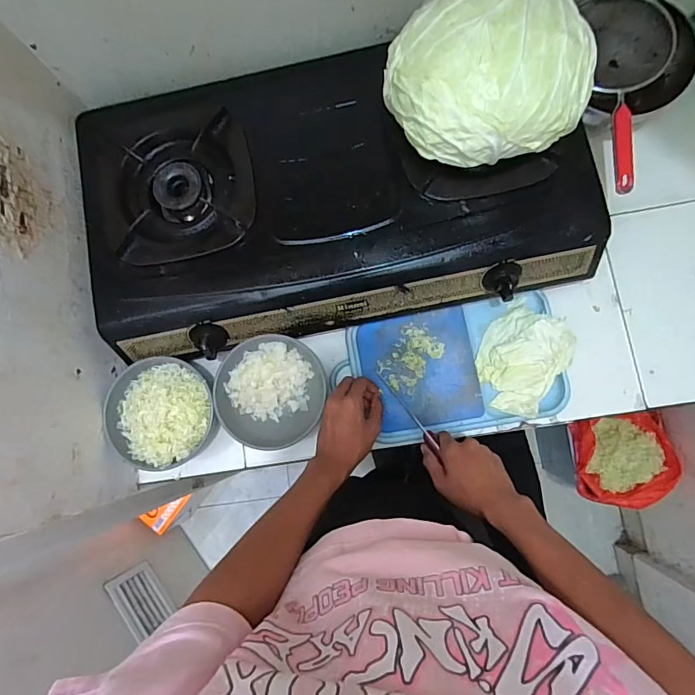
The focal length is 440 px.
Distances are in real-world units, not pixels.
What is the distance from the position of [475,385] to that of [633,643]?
0.349m

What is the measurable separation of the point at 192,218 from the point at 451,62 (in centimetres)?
40.1

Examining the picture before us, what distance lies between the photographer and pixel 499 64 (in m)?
0.467

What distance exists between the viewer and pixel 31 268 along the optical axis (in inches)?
21.67

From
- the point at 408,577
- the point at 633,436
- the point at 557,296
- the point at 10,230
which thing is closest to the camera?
the point at 408,577

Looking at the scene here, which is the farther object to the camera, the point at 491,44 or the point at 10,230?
the point at 10,230

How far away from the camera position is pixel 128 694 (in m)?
0.279

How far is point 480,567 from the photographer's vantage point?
1.225ft

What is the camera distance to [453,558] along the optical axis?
1.279 ft

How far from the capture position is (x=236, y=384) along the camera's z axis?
2.172 feet

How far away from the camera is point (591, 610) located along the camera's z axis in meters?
0.392

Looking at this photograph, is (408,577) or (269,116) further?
(269,116)

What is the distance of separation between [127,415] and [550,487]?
1.282 meters

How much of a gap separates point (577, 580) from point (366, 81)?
2.151ft

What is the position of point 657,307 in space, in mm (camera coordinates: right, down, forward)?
(472, -61, 675)

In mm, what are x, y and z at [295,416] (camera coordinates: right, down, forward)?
(-80, 108, 687)

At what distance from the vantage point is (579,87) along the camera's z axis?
48.8 centimetres

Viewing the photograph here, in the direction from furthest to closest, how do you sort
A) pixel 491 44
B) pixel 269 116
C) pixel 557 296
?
pixel 557 296 → pixel 269 116 → pixel 491 44

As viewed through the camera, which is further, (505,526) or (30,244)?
(30,244)

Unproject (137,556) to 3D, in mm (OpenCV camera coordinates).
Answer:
(-576, 572, 1212)

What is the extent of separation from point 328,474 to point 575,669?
12.34 inches

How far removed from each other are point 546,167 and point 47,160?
0.676m

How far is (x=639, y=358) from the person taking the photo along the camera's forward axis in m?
0.668
